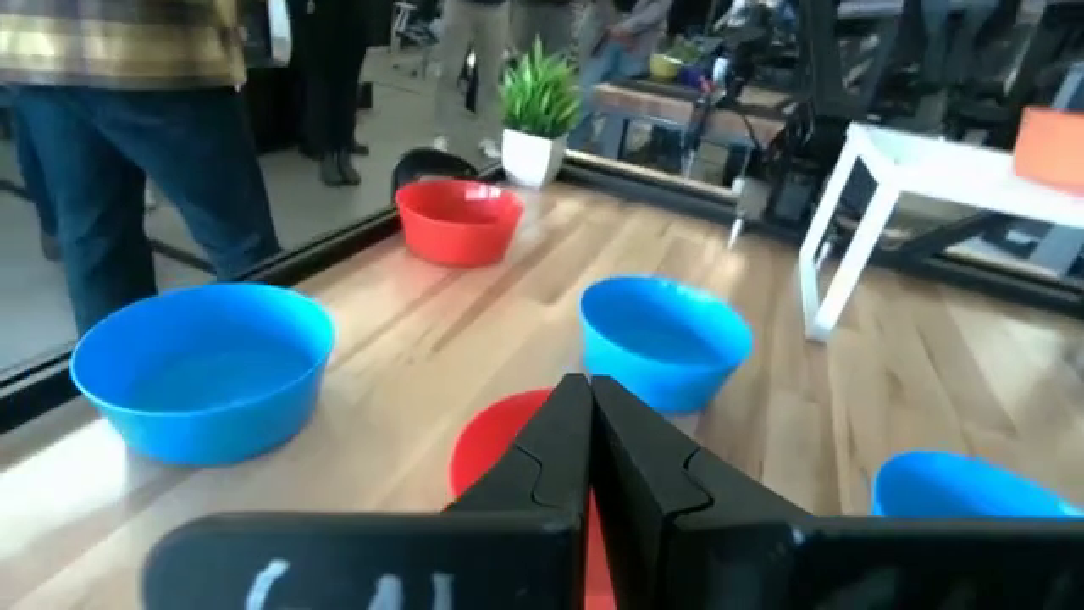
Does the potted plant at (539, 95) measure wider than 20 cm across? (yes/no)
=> no
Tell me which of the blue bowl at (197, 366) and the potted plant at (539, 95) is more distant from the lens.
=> The potted plant sits farther back.
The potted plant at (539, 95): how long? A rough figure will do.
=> Roughly 18 cm at its longest.
